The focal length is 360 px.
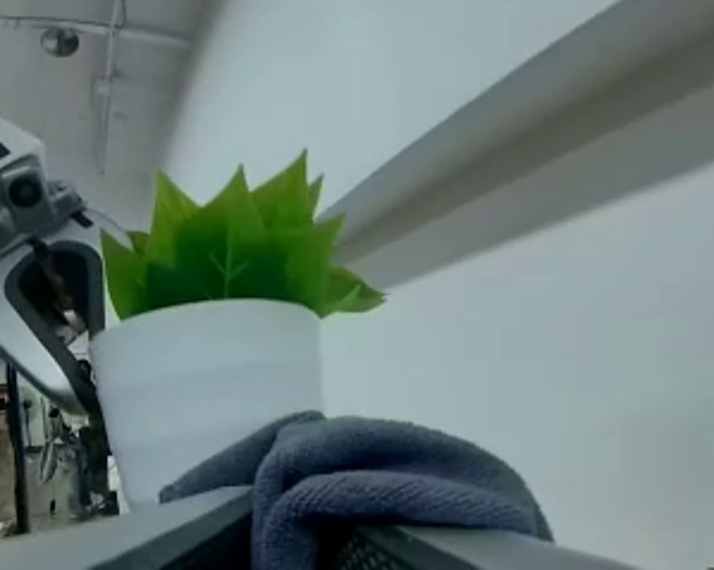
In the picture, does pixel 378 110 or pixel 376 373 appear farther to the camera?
pixel 376 373

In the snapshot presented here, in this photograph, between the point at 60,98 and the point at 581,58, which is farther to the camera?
the point at 60,98

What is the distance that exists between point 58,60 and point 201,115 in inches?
50.08

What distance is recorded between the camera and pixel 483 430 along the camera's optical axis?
0.605 m

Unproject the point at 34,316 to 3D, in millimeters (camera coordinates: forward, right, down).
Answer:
(120, -140, 11)

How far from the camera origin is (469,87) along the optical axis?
460 millimetres

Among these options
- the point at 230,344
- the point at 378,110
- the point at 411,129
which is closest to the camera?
the point at 230,344

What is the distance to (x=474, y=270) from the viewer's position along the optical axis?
0.645 metres

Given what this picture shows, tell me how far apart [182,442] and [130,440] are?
0.079 ft

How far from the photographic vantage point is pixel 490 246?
0.620m

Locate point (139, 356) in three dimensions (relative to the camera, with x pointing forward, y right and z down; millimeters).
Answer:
(102, -70, 23)

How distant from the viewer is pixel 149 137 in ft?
7.783

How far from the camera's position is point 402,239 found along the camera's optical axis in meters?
0.782

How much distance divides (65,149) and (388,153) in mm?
3141

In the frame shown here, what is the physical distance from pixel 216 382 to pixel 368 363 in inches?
30.01

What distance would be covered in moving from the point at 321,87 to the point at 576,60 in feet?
1.676

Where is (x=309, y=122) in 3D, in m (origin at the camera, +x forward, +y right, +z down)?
(0.774, -0.100, -0.366)

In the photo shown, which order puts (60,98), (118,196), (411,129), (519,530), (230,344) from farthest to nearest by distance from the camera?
(118,196)
(60,98)
(411,129)
(230,344)
(519,530)

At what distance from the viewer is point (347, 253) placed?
0.929 meters

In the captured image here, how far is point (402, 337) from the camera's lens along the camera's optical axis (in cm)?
77.2

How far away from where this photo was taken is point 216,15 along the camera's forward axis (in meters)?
1.424

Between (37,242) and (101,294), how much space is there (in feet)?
0.195

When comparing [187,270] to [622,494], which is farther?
[622,494]
